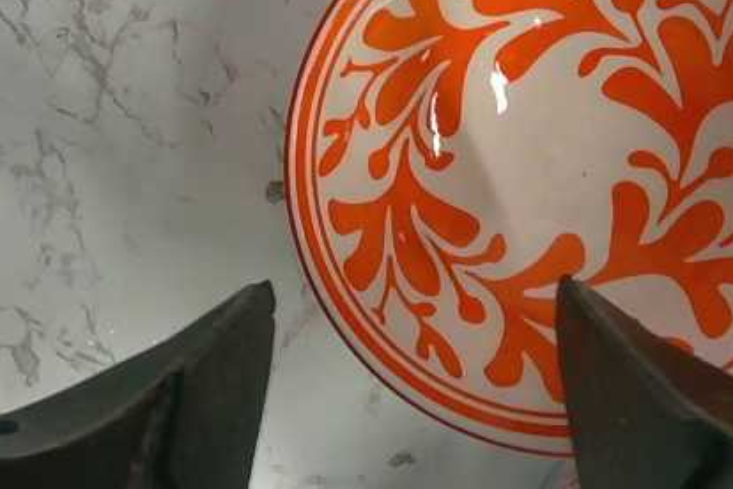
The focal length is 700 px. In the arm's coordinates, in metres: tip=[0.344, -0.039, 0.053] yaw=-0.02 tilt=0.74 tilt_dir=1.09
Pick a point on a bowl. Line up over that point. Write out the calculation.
Bowl: at (588, 135)
Spot straight below the gripper: (399, 282)
Offset right in the image ≈ 0.054 m
Offset up in the image ≈ 0.030 m
Image right, in the arm's axes = (cos(yaw), sin(yaw)) = (cos(-0.02), sin(-0.02)) = (1.000, -0.020)
Image up, in the arm's axes = (-sin(yaw), cos(yaw)) = (0.020, 1.000)
Move = offset right · image right + offset up · image up = 0.054 · (1.000, -0.020) + 0.030 · (0.020, 1.000) = (0.055, 0.029) m
New position = tip + move = (0.344, -0.039) + (0.055, 0.029) = (0.399, -0.010) m
Length of the move = √(0.055² + 0.029²) = 0.062 m
Lined up already (within 0.02 m)? 0.062 ≥ 0.02, so no
